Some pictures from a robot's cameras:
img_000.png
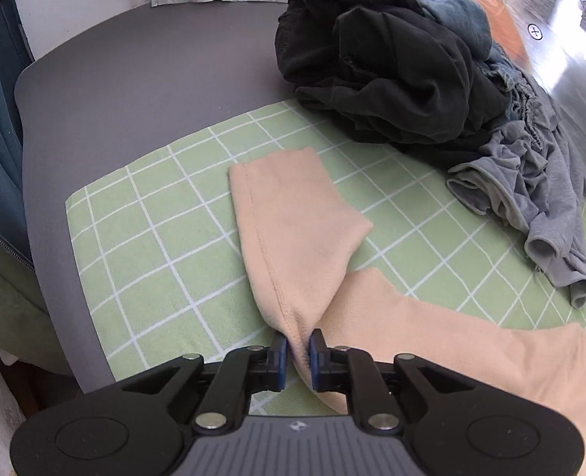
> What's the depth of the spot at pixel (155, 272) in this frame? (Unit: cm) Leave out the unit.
21.6
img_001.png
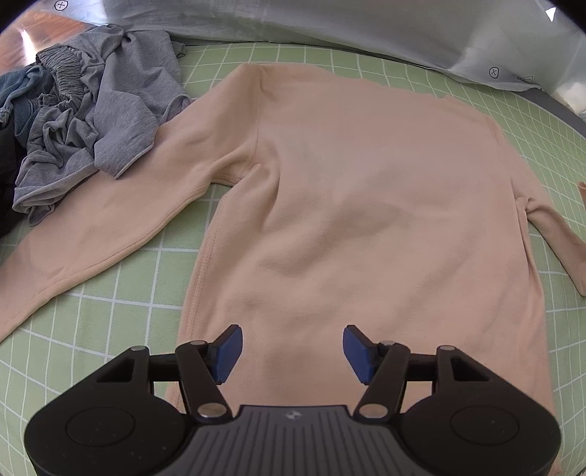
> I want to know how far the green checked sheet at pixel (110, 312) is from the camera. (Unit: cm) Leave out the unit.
19.0
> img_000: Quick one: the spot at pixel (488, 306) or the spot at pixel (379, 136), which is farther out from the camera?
spot at pixel (379, 136)
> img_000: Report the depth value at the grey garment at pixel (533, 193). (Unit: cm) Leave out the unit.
25.2
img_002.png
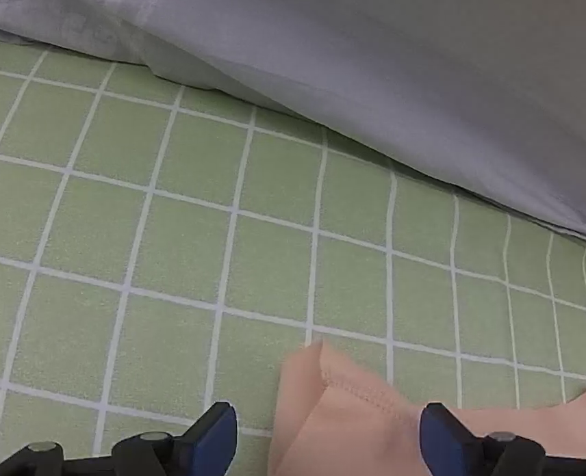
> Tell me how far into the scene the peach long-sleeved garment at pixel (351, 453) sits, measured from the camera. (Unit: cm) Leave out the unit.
18.1
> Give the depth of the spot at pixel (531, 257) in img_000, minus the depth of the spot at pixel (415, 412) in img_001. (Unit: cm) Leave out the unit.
17.7
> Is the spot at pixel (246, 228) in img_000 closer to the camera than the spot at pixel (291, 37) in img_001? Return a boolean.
True
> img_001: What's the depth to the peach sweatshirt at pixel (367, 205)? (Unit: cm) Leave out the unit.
22.1
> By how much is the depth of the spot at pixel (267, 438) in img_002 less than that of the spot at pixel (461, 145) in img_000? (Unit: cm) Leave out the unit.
8.2
